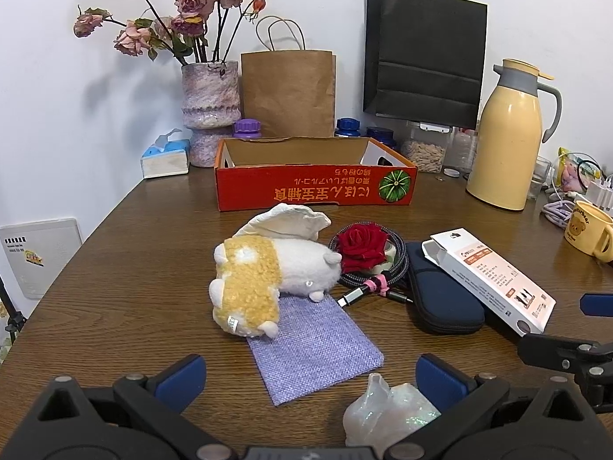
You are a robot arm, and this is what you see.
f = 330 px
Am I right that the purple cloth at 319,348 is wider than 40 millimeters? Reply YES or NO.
YES
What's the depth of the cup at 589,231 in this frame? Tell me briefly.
Maybe 437 millimeters.
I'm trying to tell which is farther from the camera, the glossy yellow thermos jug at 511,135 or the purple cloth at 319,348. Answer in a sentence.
The glossy yellow thermos jug is farther.
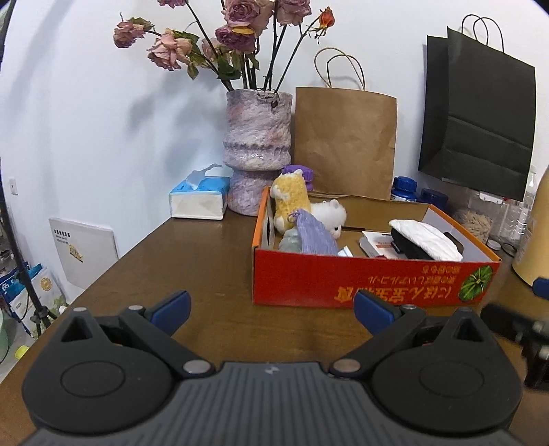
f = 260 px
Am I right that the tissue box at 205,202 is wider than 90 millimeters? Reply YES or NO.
NO
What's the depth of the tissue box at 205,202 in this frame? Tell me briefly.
Maybe 451 millimeters.
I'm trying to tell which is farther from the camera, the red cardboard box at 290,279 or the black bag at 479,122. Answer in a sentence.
The black bag is farther.
